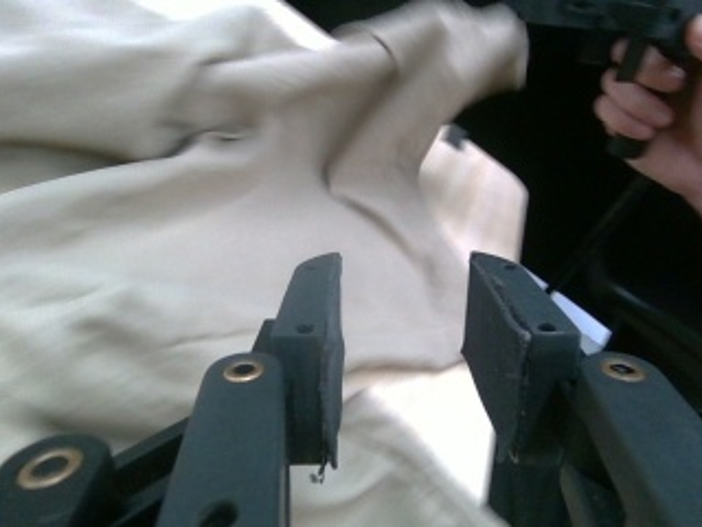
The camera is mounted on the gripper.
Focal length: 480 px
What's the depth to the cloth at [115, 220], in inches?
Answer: Approx. 7.6 in
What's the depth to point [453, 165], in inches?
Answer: Approx. 16.5 in
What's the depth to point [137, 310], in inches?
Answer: Approx. 6.6 in
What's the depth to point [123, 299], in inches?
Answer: Approx. 6.5 in
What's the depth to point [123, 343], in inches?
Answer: Approx. 6.3 in
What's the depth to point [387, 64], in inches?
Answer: Approx. 10.5 in
